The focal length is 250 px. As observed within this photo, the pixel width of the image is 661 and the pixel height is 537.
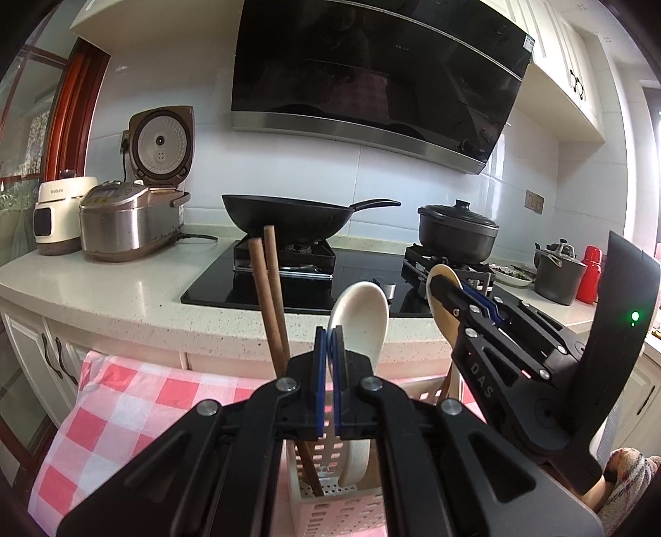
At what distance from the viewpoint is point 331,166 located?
82.8cm

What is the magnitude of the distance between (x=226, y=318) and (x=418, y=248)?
1.880 feet

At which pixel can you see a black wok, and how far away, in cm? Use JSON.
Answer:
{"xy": [285, 215], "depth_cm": 47.1}

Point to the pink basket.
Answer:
(331, 508)

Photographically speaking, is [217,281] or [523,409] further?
[217,281]

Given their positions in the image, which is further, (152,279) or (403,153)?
(403,153)

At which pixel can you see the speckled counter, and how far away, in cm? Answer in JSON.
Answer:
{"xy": [124, 298], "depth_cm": 33.0}

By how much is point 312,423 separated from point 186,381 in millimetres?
349

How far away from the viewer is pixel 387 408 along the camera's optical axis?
6.8cm

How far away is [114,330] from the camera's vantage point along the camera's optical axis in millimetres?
277

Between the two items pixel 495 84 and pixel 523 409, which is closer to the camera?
pixel 523 409

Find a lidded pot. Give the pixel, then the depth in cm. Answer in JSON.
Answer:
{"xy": [457, 231], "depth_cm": 56.8}

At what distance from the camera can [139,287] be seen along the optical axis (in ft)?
1.237

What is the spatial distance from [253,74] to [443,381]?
0.806 meters

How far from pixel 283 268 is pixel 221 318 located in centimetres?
21.6

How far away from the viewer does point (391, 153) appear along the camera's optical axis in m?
0.840

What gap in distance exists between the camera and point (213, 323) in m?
0.323

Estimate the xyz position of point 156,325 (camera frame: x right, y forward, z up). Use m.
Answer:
(-0.237, 0.286, -0.073)

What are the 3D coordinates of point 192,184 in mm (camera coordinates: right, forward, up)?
(-486, 774, 311)

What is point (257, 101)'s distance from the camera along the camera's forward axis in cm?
60.8

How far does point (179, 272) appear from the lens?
473mm

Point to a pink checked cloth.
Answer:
(124, 413)
